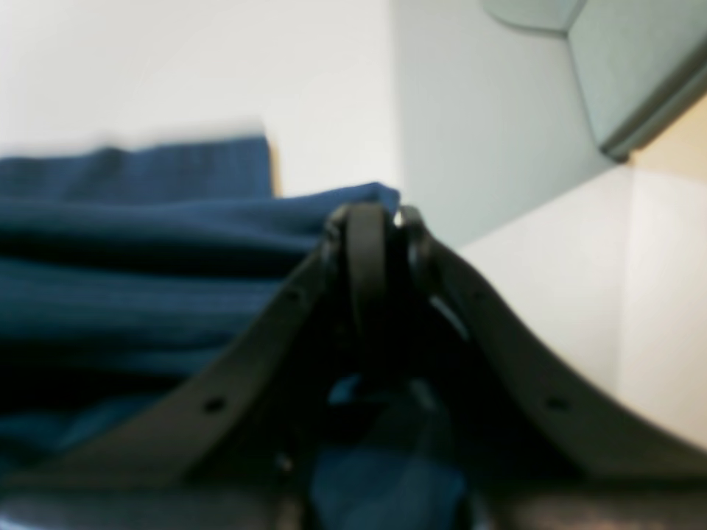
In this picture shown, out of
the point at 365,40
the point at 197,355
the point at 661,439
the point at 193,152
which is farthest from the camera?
the point at 365,40

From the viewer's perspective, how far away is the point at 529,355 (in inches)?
2.53

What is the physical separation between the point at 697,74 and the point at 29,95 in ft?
1.078

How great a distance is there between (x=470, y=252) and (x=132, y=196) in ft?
0.531

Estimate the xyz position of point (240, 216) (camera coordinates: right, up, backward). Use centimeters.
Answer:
(-4.7, 2.0, -17.6)

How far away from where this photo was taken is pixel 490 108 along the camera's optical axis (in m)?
0.248

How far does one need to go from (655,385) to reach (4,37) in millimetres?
386

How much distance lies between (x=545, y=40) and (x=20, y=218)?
32.2 cm

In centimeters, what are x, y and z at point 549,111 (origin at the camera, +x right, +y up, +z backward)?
(12.8, 10.0, -25.2)

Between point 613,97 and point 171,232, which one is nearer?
point 171,232

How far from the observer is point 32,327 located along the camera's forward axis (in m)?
0.154

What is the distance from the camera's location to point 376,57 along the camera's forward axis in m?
0.254

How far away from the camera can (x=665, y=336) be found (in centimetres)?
20.1

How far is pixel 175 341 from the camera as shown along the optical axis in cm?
16.1

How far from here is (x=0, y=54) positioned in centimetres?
22.5

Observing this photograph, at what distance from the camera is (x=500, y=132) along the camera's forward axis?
24.2 cm

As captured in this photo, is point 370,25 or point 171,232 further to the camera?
point 370,25

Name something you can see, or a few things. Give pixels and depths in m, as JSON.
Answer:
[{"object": "T-shirt", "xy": [101, 257], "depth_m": 0.170}]
